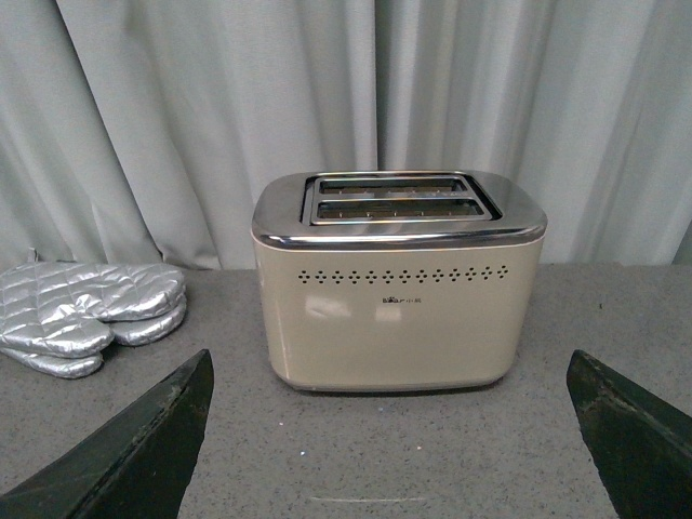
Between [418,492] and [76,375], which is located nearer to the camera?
[418,492]

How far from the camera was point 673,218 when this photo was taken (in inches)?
23.83

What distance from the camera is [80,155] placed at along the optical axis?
52.9 cm

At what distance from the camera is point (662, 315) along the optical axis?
539 mm

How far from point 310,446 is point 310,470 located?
0.078 feet

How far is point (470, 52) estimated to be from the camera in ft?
1.735

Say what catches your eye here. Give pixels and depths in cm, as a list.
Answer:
- toaster [398,287]: 35.1 cm

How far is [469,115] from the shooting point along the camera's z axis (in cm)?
56.3

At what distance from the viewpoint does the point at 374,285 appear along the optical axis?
34.9 centimetres

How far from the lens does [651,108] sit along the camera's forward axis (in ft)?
1.823

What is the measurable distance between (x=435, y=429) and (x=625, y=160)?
0.467 metres

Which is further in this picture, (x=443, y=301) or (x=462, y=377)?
(x=462, y=377)

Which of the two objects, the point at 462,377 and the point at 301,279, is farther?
the point at 462,377

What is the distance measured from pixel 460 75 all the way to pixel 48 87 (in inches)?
19.32

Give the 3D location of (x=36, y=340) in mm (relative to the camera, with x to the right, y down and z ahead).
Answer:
(-331, 81, 454)

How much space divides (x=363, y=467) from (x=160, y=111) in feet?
1.522

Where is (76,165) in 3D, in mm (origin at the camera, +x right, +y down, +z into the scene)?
(-342, -125, 540)

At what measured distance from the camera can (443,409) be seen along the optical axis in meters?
0.415
